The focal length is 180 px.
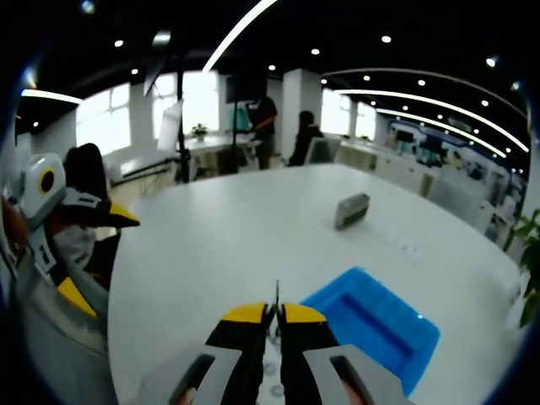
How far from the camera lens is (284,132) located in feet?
12.352

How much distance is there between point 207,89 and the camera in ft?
9.922

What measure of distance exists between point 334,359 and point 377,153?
9.069ft

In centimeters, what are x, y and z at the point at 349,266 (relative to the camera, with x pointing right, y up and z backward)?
(14.4, -9.4, -30.0)

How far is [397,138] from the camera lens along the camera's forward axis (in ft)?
12.033

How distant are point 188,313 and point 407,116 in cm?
677.8

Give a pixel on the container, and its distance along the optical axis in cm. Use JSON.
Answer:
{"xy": [371, 330], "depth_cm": 18.0}

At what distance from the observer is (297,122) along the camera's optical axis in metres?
3.352

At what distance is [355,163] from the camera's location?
3.047m

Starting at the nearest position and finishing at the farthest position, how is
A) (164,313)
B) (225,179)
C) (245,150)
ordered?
1. (164,313)
2. (225,179)
3. (245,150)

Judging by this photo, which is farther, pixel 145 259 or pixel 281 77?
pixel 281 77

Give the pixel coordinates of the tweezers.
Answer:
(277, 294)

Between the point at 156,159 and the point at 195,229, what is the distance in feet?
1.476

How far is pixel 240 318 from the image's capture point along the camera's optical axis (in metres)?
0.080

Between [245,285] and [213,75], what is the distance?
4330 mm

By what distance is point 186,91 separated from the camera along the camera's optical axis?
9.194 ft

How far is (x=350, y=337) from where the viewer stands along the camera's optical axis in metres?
0.176

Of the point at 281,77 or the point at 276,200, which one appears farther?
the point at 281,77

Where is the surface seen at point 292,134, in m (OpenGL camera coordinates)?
(0.437, 1.754, -3.587)
